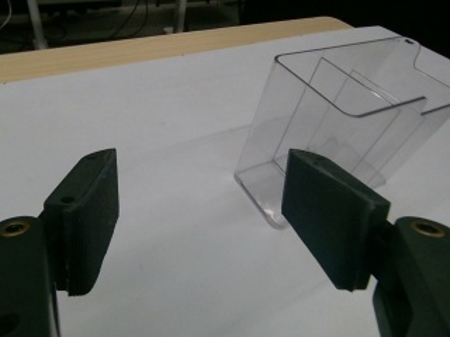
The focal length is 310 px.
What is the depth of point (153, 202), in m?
0.221
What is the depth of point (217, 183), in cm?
24.0
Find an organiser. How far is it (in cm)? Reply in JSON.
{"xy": [369, 114], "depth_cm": 14.6}
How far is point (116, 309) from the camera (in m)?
0.169
